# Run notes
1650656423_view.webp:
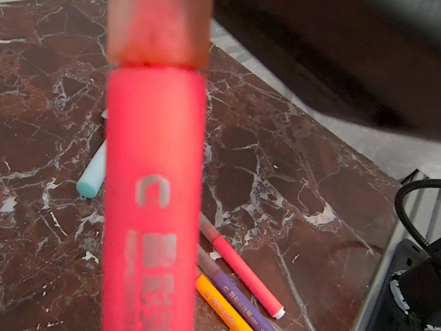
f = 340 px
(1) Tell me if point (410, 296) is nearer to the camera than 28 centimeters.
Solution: no
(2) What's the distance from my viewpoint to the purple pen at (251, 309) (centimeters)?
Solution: 36.9 centimeters
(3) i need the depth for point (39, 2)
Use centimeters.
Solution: 58.6 centimeters
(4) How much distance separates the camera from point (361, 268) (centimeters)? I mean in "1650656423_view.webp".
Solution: 50.3 centimeters
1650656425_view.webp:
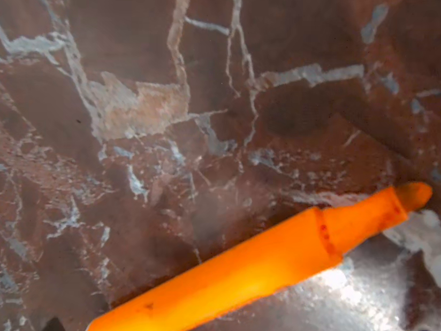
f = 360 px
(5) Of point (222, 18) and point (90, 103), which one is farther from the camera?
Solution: point (90, 103)
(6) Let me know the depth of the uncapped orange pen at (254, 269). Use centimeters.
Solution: 10.1 centimeters
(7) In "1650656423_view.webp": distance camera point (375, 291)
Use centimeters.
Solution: 48.4 centimeters
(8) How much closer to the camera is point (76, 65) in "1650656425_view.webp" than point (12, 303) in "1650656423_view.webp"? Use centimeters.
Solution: 16.2 centimeters
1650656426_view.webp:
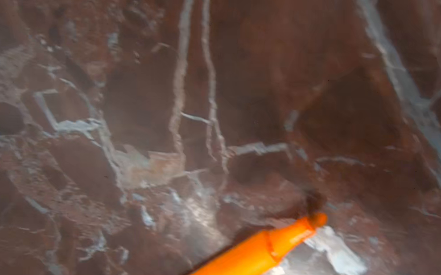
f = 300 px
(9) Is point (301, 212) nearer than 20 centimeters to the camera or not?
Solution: yes
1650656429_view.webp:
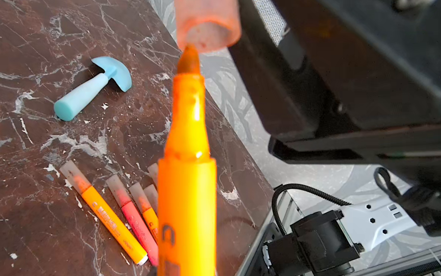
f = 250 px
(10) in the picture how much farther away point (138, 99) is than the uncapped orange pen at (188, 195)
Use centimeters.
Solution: 38.5 centimeters
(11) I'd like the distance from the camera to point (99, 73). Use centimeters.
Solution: 35.8 centimeters
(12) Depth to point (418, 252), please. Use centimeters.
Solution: 67.2 centimeters
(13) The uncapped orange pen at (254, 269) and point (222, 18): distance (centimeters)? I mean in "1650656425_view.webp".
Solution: 6.3 centimeters
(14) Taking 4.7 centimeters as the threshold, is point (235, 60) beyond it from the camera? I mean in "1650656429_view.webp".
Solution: yes
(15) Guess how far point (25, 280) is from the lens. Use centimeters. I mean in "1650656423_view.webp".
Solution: 28.9 centimeters
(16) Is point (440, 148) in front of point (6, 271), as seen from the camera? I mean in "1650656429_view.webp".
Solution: yes
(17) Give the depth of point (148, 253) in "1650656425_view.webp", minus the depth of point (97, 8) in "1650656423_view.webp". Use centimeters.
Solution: -53.1 centimeters
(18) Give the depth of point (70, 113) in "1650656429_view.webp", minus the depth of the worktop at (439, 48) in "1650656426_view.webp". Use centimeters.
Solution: 18.0 centimeters
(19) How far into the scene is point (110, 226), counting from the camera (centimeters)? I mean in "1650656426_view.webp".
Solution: 15.3 centimeters
